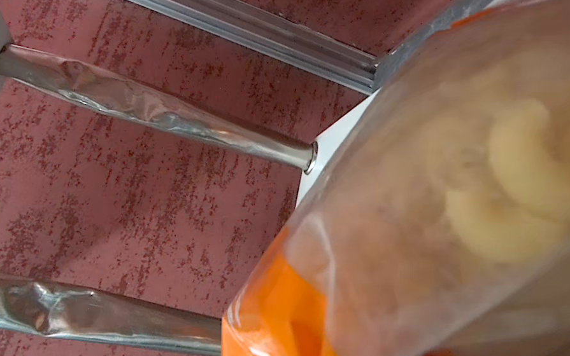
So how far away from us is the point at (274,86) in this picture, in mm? 526 mm
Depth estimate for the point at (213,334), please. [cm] 35.3 cm
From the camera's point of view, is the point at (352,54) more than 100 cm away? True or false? False
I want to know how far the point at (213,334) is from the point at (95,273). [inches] 6.2 in
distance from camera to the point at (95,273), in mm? 441 mm
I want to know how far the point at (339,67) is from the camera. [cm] 52.1 cm
